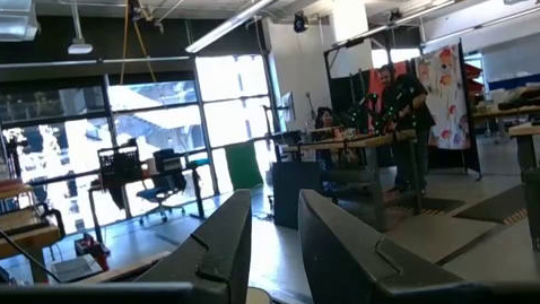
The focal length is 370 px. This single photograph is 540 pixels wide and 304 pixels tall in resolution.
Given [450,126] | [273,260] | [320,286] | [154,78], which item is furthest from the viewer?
[154,78]

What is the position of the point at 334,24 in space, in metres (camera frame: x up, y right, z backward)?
(1.486, 0.749, -4.340)

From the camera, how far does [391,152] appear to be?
10.138ft

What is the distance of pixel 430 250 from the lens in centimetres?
207.1

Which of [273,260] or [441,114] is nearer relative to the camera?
[273,260]

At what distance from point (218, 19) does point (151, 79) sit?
1117 millimetres

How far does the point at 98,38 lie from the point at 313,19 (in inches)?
96.27

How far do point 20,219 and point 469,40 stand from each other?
4661mm

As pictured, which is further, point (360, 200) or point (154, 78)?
point (154, 78)

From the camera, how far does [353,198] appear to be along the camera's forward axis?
123.74 inches

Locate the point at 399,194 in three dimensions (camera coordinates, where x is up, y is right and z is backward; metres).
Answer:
(-0.345, 1.033, -3.035)

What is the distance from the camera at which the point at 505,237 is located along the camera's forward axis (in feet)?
6.868

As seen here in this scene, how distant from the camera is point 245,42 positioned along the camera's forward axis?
4.501 m

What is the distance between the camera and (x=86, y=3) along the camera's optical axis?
320.7 cm

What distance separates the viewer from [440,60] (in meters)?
3.000

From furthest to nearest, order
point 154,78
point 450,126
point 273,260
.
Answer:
1. point 154,78
2. point 450,126
3. point 273,260

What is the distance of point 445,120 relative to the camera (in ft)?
9.811

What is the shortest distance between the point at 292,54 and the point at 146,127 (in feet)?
6.138

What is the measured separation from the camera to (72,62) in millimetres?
3405

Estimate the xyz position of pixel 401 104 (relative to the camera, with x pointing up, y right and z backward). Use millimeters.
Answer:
(353, 972, -2802)

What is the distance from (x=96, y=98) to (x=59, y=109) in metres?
0.355

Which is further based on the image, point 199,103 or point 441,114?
point 199,103

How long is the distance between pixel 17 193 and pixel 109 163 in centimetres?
128.7
